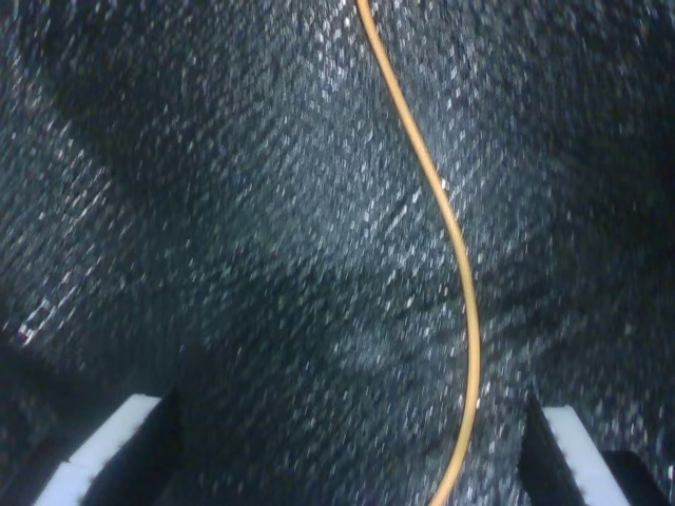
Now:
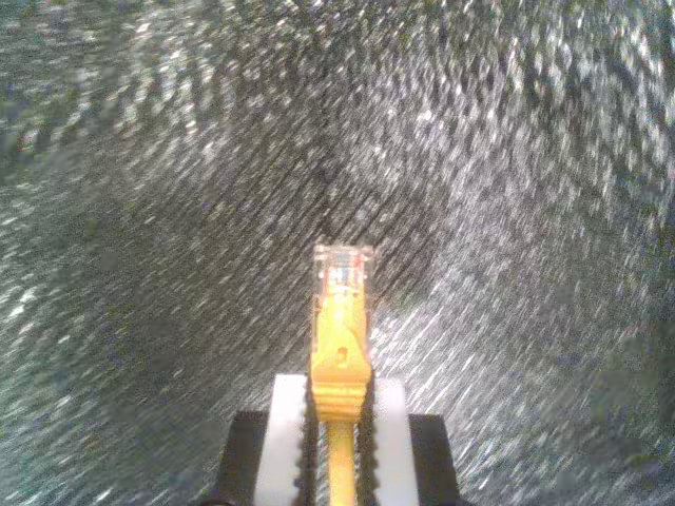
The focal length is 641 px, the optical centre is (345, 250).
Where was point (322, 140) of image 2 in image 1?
out of view
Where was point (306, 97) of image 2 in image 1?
out of view
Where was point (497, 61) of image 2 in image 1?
out of view
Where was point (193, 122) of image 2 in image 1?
out of view
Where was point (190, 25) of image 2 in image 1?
out of view
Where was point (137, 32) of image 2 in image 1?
out of view
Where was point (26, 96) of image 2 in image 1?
out of view
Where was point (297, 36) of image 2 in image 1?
out of view
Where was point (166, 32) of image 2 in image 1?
out of view
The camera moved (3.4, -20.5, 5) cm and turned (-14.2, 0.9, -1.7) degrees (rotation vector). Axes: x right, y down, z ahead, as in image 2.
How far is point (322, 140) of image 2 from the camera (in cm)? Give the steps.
Same point in image 1: out of view, so can't triangulate
Depth ~ 30.3 cm
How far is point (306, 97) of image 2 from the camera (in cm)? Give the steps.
Same point in image 1: out of view, so can't triangulate
Depth ~ 30.1 cm
